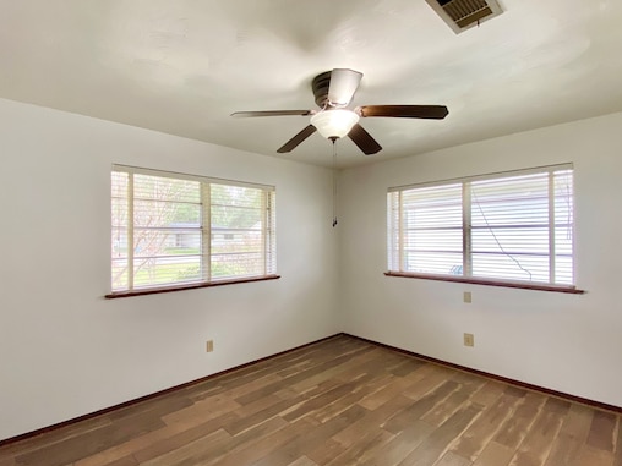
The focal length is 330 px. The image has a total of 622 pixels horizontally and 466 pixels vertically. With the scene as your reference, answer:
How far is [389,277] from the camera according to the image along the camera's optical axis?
164 inches

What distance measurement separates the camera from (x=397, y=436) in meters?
2.38

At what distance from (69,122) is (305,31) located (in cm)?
199

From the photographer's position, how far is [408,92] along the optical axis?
220 centimetres

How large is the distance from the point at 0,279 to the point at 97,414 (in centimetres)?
125

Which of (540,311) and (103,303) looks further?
(540,311)

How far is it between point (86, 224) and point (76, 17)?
5.20ft

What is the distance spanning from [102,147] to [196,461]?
7.83 ft

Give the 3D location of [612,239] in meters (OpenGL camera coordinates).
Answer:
(2.37, -0.05, -2.81)

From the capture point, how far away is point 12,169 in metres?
2.13

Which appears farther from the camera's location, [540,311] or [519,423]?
[540,311]

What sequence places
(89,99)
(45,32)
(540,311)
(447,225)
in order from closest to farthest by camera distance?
(45,32) < (89,99) < (540,311) < (447,225)

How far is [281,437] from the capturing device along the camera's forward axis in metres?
2.30

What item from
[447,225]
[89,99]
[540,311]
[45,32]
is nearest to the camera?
[45,32]

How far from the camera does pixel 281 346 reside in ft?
12.8

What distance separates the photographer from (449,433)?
8.02 feet

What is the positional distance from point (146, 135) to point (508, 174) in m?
3.37

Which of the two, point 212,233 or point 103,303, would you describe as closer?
point 103,303

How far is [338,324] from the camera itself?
4.70 m

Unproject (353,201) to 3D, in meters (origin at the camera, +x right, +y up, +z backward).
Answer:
(0.55, 0.43, -4.53)

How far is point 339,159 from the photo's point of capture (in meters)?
4.06

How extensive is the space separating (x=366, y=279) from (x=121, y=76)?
349cm

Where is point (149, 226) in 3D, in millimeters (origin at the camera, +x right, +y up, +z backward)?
(-1437, 54, -2830)
